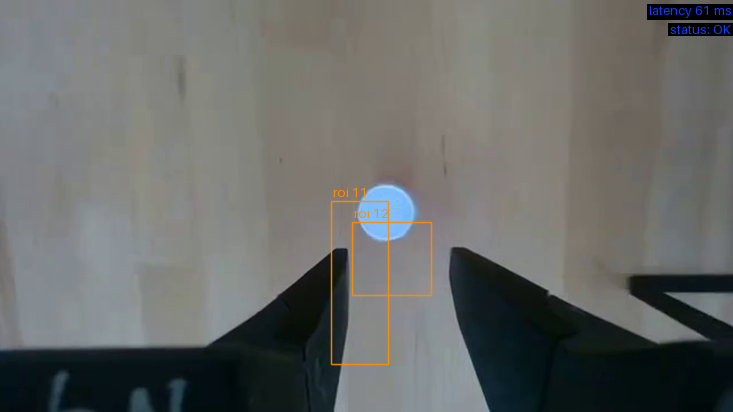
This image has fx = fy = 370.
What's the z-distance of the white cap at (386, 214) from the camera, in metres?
0.175 meters
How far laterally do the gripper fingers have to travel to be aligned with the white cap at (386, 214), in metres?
left: 0.001 meters
